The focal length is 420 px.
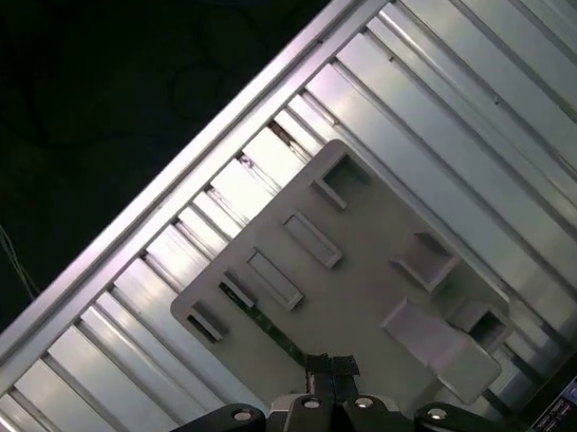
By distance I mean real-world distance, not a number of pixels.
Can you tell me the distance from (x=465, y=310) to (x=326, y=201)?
14.7cm

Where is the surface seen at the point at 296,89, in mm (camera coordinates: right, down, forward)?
(7, -112, 369)

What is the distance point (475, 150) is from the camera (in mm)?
366

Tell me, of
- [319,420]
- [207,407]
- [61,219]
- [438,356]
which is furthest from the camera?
[61,219]

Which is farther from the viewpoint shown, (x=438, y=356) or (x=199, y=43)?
(x=199, y=43)

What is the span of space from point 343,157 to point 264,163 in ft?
0.244

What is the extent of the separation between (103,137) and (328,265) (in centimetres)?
104.7

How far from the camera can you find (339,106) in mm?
368

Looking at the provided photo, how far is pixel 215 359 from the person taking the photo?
14.27 inches

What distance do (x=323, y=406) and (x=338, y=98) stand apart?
0.990 feet

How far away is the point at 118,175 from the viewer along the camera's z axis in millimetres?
1189

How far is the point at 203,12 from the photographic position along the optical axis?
47.31 inches

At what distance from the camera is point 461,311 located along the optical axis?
0.342 m

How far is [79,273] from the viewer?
0.363 meters

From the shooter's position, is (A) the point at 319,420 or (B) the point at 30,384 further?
(B) the point at 30,384

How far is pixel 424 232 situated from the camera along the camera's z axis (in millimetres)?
333

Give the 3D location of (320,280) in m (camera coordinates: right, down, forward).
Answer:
(0.028, 0.055, 0.355)

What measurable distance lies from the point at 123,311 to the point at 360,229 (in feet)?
0.710

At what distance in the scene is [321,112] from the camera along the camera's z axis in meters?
0.372

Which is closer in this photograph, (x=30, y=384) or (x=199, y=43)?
(x=30, y=384)

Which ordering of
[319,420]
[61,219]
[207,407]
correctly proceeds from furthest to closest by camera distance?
[61,219], [207,407], [319,420]

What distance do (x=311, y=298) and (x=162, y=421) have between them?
0.166m

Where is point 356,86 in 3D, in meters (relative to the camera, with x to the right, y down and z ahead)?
(0.061, -0.116, 0.371)
